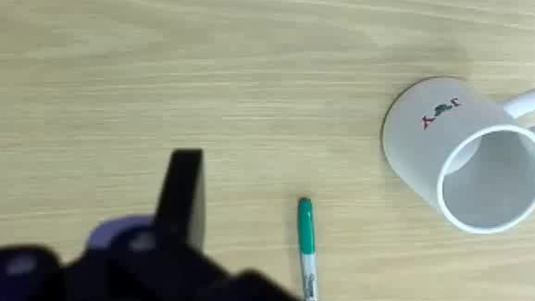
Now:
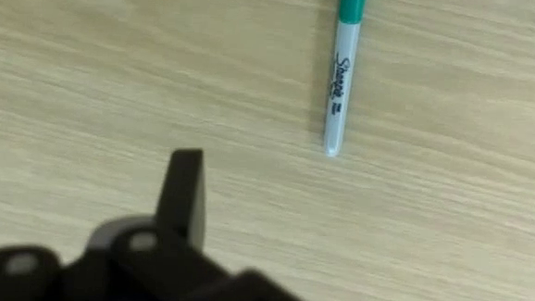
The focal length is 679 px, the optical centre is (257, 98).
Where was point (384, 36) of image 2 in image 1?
[330, 252]
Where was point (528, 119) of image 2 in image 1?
[425, 277]
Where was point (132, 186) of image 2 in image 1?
out of view
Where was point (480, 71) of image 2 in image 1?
[390, 257]
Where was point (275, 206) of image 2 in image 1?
out of view
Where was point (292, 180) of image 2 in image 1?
out of view
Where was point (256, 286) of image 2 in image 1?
on the gripper
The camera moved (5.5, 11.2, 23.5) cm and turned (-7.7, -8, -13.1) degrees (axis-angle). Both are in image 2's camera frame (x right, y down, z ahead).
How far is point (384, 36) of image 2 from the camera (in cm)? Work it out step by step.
Match in image 1: (330, 252)
Lens distortion: small
With the camera's turn undone = (330, 252) rotated by (7.7, 8, 13.1) degrees = (398, 184)
Shift in y = 184 - 36 = 148 px
Pixels from centre = 184 - 98 = 86 px
Depth = (focal length × move down - pixels from centre × move ahead) / shift = (679 × 11.2 - 86 × 23.5) / 148 = (7604.8 - 2021) / 148 = 5583.8 / 148 = 37.7 cm
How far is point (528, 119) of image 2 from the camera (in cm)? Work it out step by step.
Match in image 1: (425, 277)
Lens distortion: small
With the camera's turn undone = (425, 277) rotated by (7.7, 8, 13.1) degrees = (486, 232)
Shift in y = 232 - 119 = 113 px
Pixels from centre = 232 - 98 = 134 px
Depth = (focal length × move down - pixels from centre × move ahead) / shift = (679 × 11.2 - 134 × 23.5) / 113 = (7604.8 - 3149) / 113 = 4455.8 / 113 = 39.4 cm
